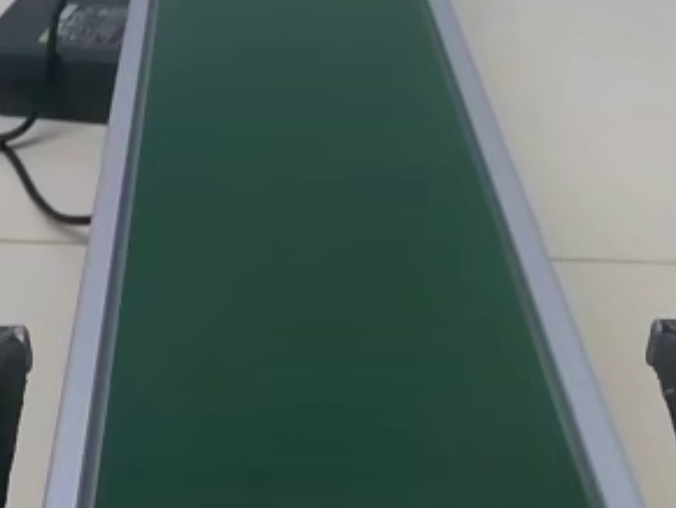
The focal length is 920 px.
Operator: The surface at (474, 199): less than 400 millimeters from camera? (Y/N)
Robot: Y
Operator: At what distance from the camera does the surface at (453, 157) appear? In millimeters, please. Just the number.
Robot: 224
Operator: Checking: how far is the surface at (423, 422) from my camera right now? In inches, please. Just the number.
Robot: 6.4
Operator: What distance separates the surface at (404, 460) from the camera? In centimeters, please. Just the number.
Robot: 15.7
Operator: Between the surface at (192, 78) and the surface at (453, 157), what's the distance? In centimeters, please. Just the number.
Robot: 8.0
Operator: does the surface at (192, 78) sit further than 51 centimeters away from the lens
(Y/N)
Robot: N
